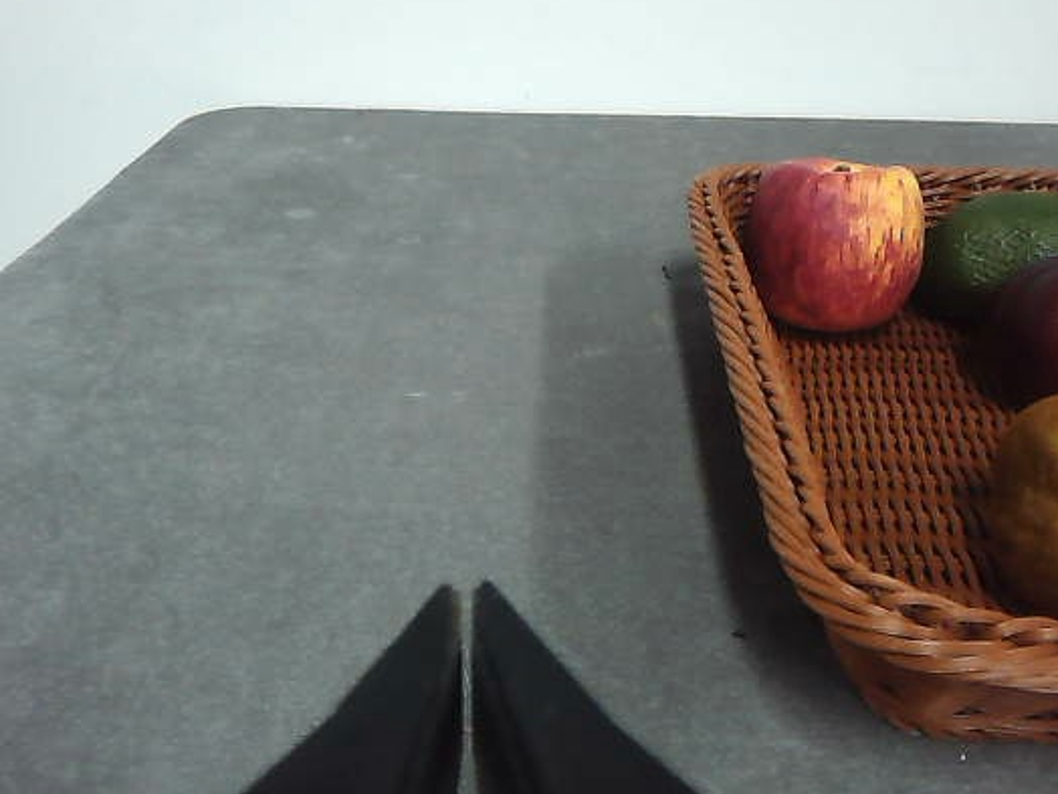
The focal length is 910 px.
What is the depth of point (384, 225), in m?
0.521
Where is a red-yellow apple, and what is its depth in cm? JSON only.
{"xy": [836, 227], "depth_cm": 35.5}
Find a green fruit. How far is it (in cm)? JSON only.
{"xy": [998, 233], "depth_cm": 36.9}
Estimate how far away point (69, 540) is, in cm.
30.1
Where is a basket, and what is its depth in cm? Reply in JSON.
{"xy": [871, 429], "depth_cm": 33.4}
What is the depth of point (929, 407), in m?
0.347
